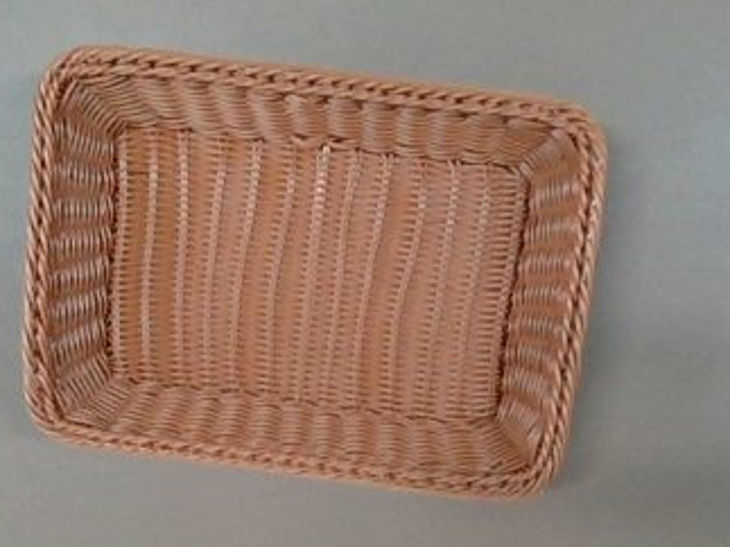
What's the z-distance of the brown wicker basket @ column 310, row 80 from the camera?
20.2 inches

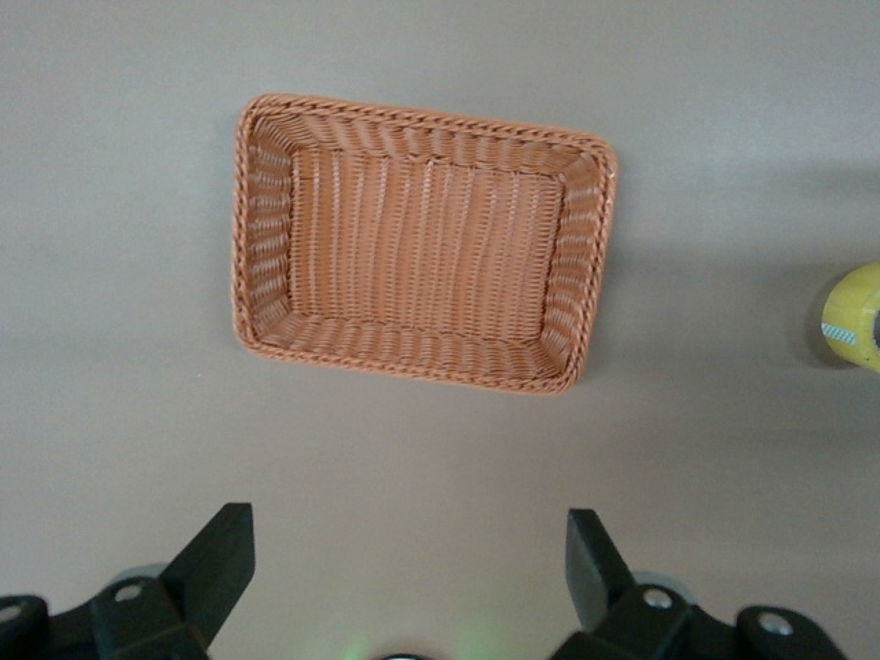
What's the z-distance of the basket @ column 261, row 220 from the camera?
20.3 inches

